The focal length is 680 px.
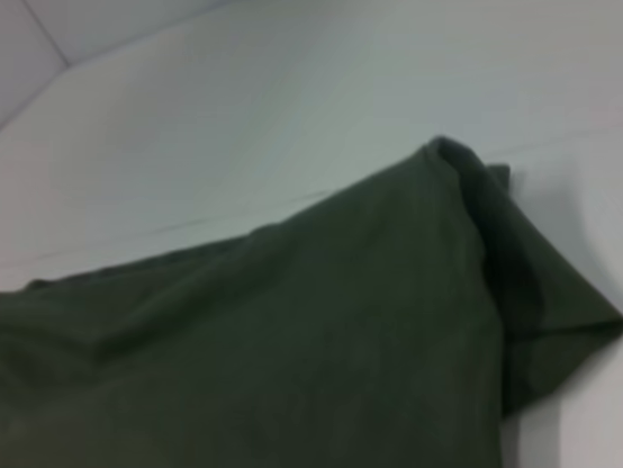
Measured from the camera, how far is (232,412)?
0.35 m

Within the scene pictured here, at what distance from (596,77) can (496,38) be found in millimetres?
128

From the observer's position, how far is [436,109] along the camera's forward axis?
1.656ft

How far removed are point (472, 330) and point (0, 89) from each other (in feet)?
3.39

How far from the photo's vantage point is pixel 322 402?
32.3 cm

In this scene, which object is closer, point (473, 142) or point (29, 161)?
point (473, 142)

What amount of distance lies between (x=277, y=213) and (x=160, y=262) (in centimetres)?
9.7

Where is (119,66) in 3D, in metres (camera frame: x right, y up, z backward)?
(-0.303, 0.264, -1.083)

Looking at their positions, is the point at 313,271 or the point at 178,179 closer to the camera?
the point at 313,271

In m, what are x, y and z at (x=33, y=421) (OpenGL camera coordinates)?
(-0.171, -0.115, -0.421)

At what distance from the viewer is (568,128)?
412 mm

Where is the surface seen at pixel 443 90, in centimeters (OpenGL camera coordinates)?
(10.1, 11.0, -52.4)

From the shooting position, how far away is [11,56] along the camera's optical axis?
114.2cm

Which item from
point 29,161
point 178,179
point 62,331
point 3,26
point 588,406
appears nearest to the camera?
point 588,406

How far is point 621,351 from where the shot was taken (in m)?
0.28

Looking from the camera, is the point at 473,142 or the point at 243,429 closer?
the point at 243,429

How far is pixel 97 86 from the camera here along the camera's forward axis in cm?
105.2

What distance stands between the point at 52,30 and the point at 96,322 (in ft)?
2.86

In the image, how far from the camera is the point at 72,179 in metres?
0.77

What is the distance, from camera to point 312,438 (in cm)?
30.8

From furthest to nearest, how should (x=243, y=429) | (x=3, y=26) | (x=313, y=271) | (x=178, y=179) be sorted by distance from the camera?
(x=3, y=26)
(x=178, y=179)
(x=313, y=271)
(x=243, y=429)

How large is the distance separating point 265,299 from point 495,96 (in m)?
0.22

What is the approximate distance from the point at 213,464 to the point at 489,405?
0.437 feet
